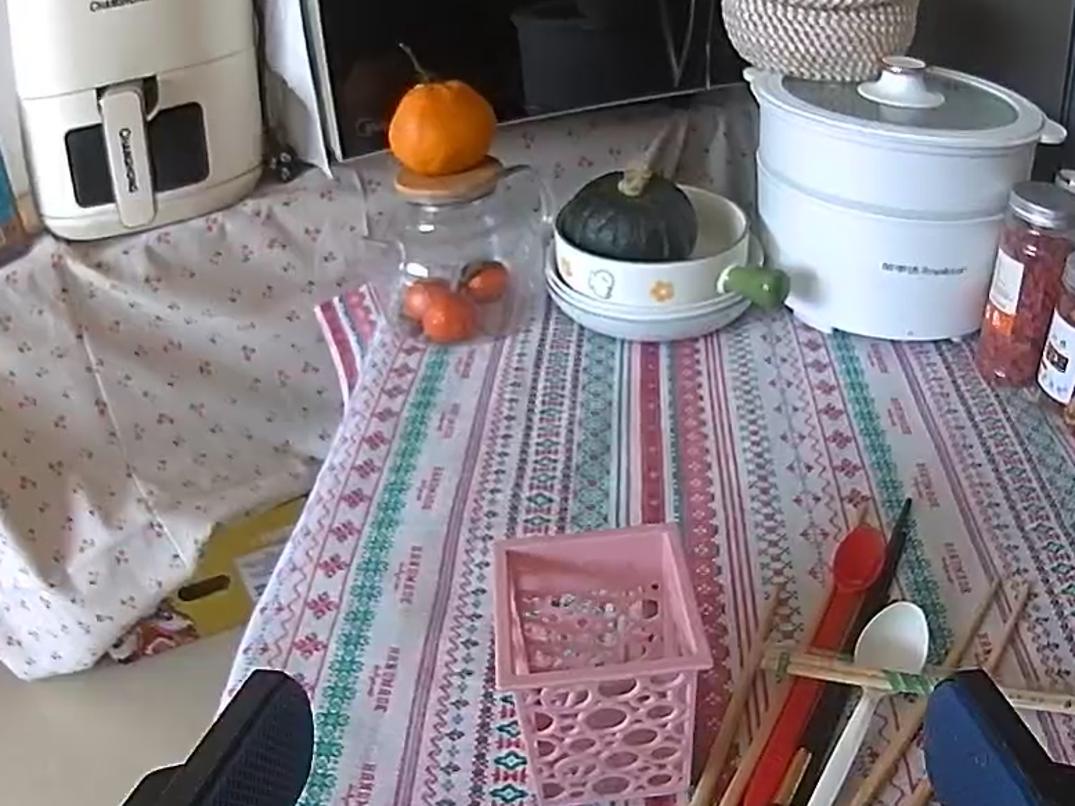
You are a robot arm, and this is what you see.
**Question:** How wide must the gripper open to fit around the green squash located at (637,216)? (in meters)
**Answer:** 0.104m

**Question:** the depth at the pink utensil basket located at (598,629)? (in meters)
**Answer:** 0.387m

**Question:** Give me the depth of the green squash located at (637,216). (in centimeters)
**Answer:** 62.4cm

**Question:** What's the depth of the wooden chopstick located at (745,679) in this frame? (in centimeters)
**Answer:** 41.1cm

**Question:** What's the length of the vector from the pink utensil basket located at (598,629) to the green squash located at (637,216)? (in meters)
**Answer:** 0.351m

